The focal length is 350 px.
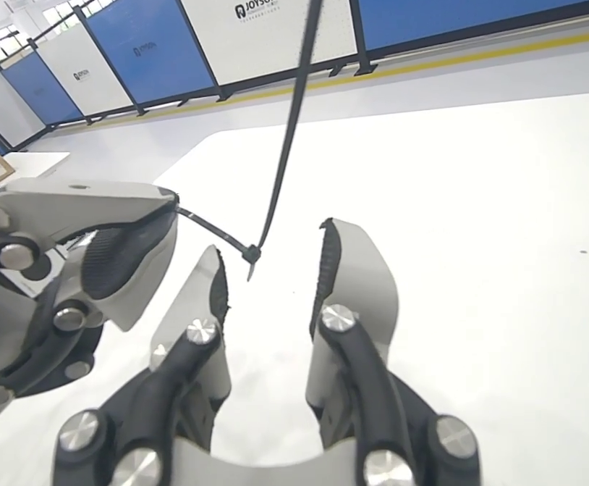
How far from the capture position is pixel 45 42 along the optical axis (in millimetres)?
3396

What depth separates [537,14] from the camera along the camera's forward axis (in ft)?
5.905

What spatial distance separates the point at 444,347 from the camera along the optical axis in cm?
20.8

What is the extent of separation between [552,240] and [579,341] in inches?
3.08

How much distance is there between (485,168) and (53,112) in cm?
544.5

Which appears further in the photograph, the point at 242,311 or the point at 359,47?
the point at 359,47

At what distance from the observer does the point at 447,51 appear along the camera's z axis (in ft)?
6.663

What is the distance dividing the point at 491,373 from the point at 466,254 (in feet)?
0.303

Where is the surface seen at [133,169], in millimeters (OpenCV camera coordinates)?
(-1188, -548, 2360)

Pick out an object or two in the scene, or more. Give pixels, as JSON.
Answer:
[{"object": "black zip tie", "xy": [295, 114]}]

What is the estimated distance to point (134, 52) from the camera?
3017 millimetres

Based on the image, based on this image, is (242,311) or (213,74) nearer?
(242,311)

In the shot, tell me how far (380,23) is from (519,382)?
8.027 ft

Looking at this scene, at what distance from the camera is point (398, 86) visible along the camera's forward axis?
1.932 meters

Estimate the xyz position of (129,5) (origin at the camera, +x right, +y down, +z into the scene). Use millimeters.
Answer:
(-1381, -1990, 2703)

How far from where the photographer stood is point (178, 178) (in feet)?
1.693

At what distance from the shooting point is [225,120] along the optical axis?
244.0 cm
